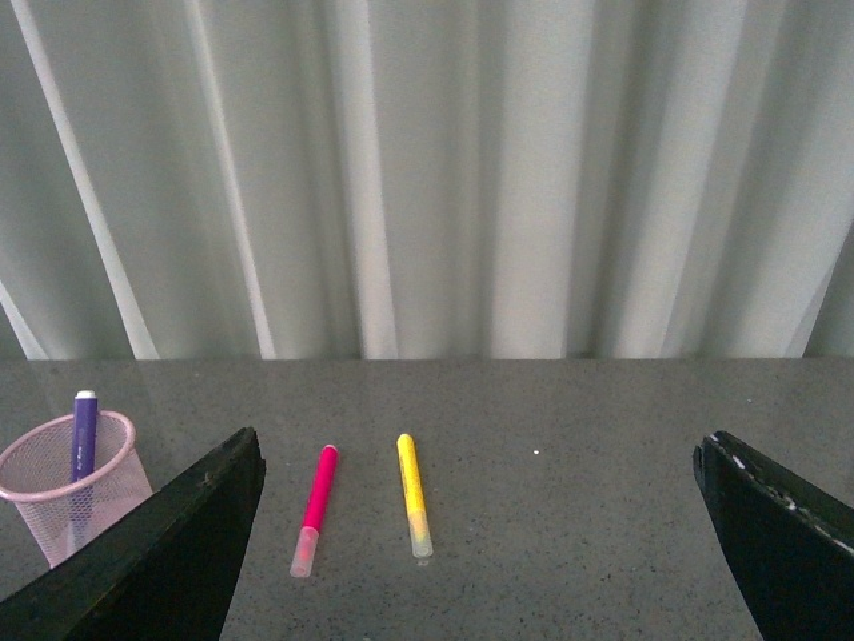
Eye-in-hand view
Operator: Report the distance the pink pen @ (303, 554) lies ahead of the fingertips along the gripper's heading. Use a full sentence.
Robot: Depth-wise, along the approach, the pink pen @ (303, 554) lies in front of the fingers by 19 centimeters.
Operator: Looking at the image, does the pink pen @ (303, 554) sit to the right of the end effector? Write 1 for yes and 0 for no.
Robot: 0
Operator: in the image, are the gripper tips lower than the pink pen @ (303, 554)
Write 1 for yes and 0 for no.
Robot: 0.
